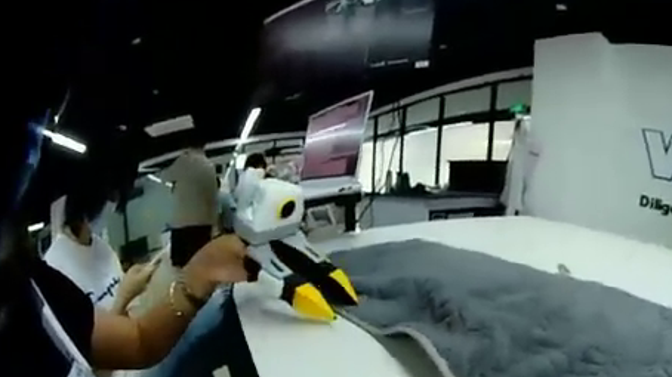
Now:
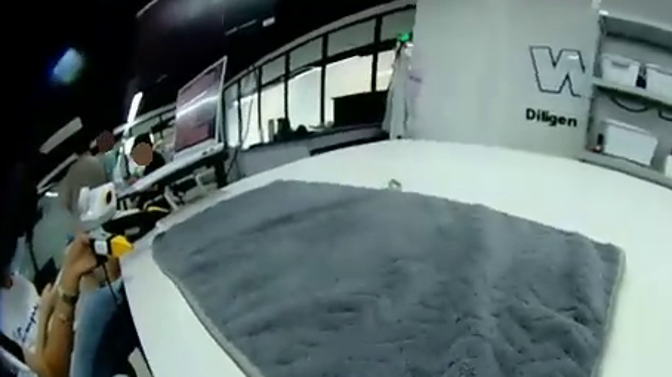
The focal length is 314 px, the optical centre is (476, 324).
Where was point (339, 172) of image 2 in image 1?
[494, 244]
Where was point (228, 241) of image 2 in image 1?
[395, 304]
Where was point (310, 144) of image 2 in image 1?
[428, 204]
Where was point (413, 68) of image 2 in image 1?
[532, 142]
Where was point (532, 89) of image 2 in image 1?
[645, 174]
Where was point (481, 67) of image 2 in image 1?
[598, 147]
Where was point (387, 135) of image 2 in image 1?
[504, 207]
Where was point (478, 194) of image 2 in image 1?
[657, 301]
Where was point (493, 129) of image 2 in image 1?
[608, 214]
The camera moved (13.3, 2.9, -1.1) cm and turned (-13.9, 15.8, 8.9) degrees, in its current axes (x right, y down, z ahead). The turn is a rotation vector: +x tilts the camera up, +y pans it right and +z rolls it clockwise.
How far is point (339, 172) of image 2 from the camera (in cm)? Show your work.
Match in image 1: (494, 244)
Lens distortion: too large to triangulate
Depth by eye ≈ 60.7 cm
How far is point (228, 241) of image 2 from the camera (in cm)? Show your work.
Match in image 1: (395, 304)
Lens distortion: too large to triangulate
Depth by eye ≈ 29.6 cm
